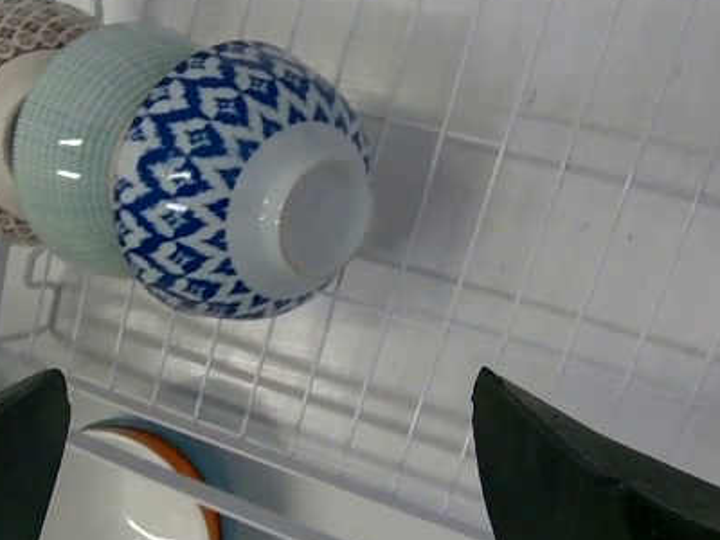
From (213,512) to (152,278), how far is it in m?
0.15

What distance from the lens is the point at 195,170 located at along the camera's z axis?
0.800ft

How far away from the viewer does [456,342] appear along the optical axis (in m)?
0.37

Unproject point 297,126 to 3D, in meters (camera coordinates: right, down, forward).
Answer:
(-0.023, -0.052, 0.257)

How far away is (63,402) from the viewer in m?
0.14

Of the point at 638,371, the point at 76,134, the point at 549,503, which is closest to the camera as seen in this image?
the point at 549,503

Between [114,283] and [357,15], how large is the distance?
8.04 inches

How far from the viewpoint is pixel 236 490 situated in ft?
1.32

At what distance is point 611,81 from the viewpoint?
1.111 feet

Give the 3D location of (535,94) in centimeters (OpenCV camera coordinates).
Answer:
(8.2, -8.3, 34.7)

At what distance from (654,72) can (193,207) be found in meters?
0.22

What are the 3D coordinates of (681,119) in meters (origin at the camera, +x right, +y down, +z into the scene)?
(0.143, -0.067, 0.334)

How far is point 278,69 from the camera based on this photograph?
0.866 ft

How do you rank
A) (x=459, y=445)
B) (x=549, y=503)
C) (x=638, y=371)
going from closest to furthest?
(x=549, y=503)
(x=638, y=371)
(x=459, y=445)

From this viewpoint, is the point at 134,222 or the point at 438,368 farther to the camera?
the point at 438,368

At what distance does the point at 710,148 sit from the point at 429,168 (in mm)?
125

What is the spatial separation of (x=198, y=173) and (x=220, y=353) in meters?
0.18

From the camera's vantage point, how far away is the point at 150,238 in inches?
10.07

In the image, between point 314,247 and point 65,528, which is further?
point 65,528

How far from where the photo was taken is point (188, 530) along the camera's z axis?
0.39 metres

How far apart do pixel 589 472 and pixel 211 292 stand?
0.19 m

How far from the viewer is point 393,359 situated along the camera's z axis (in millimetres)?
375
